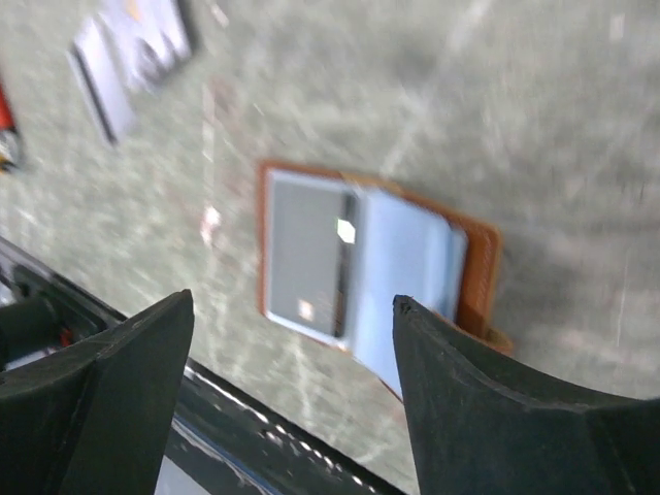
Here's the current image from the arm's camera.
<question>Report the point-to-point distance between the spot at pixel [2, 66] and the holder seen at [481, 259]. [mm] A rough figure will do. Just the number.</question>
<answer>512</answer>
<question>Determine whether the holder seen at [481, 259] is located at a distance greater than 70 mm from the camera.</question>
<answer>yes</answer>
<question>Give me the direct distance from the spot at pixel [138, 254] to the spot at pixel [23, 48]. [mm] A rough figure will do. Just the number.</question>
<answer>234</answer>
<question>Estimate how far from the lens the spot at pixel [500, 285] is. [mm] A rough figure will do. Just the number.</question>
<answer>206</answer>
